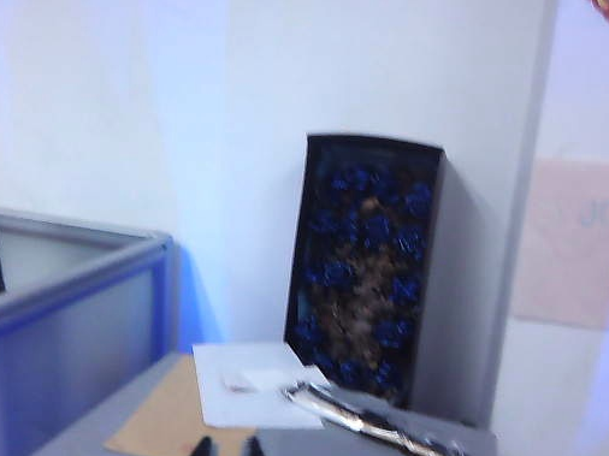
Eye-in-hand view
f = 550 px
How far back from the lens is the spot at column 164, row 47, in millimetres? It's 1018 millimetres away.
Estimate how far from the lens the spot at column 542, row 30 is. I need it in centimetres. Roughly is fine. Looks like 84 centimetres.
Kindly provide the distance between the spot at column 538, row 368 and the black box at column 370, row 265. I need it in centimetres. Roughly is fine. Straight line: 28 centimetres.
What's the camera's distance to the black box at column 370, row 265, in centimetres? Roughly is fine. 90 centimetres.
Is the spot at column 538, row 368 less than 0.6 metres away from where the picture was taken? no
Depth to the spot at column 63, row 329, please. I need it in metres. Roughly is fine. Estimated at 0.80 metres.
